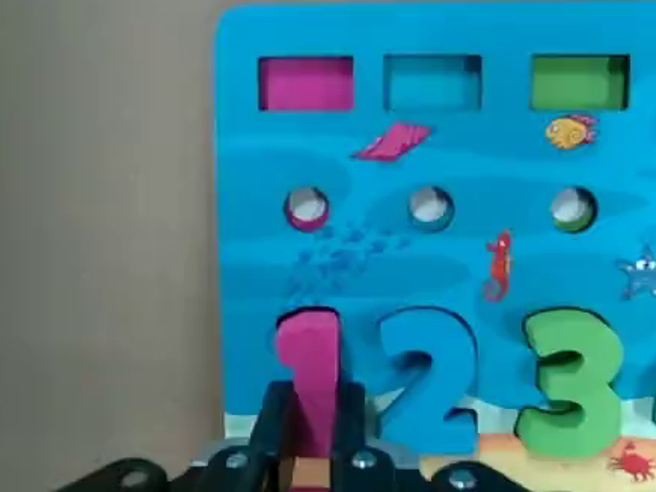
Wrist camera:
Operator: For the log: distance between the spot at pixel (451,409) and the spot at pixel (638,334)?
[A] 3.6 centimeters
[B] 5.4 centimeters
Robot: [B] 5.4 centimeters
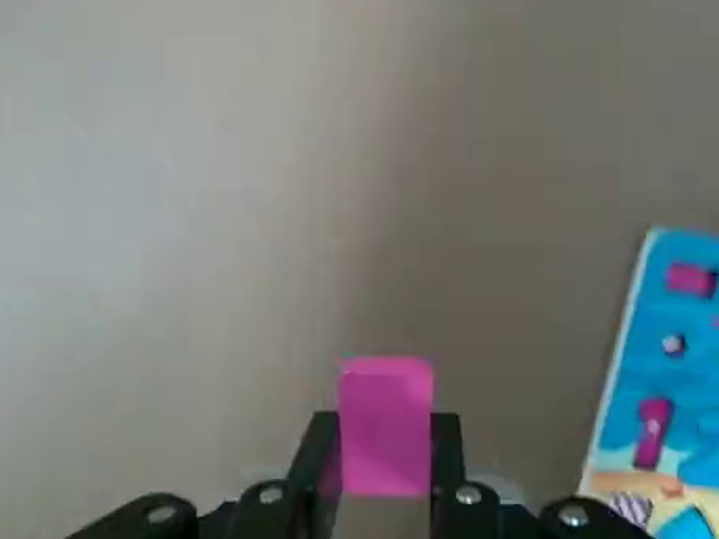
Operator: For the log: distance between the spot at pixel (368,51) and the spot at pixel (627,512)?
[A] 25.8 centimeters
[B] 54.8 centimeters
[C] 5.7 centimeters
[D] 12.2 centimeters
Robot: [A] 25.8 centimeters
